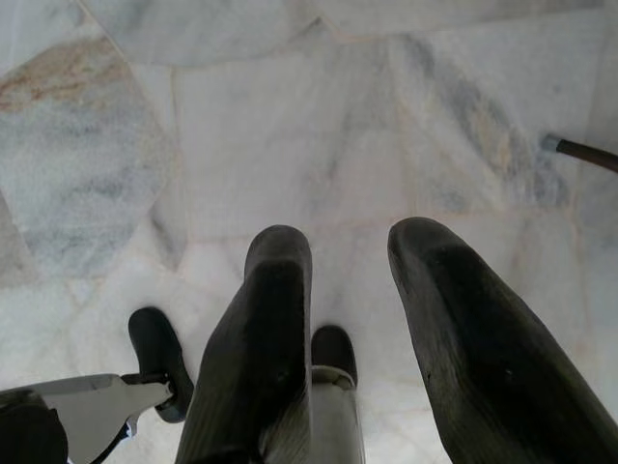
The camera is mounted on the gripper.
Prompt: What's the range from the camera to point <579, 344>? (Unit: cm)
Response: 61.8 cm

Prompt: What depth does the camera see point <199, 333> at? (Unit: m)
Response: 0.654 m

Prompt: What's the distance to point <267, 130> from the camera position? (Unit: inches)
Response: 26.2 in

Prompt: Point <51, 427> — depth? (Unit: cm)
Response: 33.7 cm

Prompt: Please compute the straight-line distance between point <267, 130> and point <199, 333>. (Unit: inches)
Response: 14.5 in

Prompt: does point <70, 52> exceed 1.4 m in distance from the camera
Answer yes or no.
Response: no

